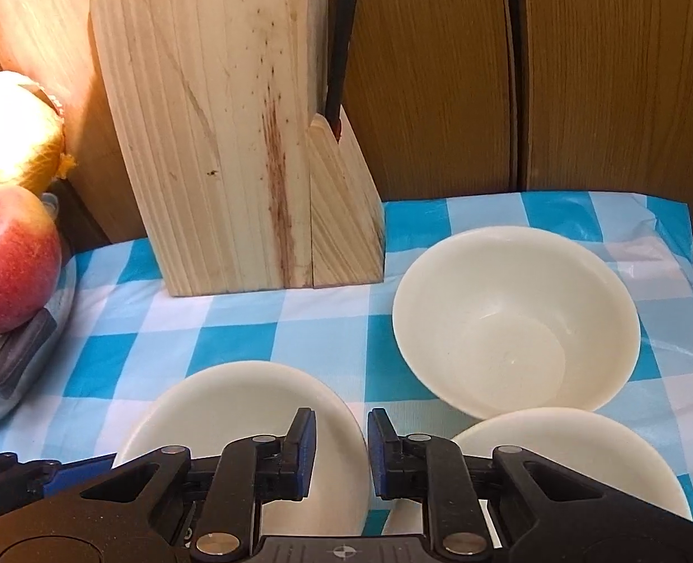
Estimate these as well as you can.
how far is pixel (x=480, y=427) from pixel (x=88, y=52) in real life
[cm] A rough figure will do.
roughly 33 centimeters
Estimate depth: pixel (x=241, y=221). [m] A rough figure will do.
It's about 0.24 meters away.
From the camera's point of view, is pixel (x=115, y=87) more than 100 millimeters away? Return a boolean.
True
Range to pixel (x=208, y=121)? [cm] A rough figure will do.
The camera is 19 centimeters from pixel (x=208, y=121).
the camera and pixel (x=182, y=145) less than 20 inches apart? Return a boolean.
True
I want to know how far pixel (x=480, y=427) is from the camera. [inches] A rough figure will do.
Looks like 5 inches.
